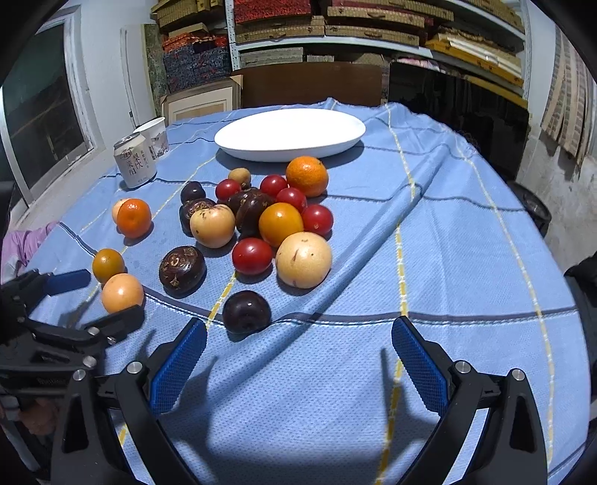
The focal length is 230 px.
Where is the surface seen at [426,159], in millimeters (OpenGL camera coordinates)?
(191, 144, -287)

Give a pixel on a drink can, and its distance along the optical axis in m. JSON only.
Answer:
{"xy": [134, 159], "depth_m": 0.282}

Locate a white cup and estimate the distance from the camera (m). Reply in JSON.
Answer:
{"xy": [155, 136], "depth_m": 0.342}

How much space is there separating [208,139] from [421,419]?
0.556 meters

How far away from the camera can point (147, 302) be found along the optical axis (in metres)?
0.168

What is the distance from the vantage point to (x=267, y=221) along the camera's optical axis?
18.3cm

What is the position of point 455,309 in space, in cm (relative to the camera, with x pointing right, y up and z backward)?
(12.2, -4.3, -14.7)

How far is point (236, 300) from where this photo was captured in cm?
14.0

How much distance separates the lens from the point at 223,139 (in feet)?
1.133

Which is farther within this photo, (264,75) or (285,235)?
(264,75)

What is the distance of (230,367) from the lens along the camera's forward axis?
125mm

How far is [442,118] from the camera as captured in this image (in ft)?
6.795

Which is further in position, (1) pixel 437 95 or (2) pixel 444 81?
(1) pixel 437 95

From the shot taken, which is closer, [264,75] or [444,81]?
[264,75]

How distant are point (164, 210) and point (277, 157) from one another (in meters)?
0.163

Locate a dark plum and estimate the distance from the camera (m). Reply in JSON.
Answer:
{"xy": [246, 311], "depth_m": 0.136}

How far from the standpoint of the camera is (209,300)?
0.168 metres

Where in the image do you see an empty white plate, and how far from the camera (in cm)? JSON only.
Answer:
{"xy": [289, 132], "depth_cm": 39.9}

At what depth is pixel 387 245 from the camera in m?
0.199

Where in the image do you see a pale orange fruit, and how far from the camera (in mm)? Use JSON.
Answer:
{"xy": [122, 292], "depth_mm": 143}

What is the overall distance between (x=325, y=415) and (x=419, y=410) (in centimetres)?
5.8

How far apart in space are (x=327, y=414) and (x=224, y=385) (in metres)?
0.065
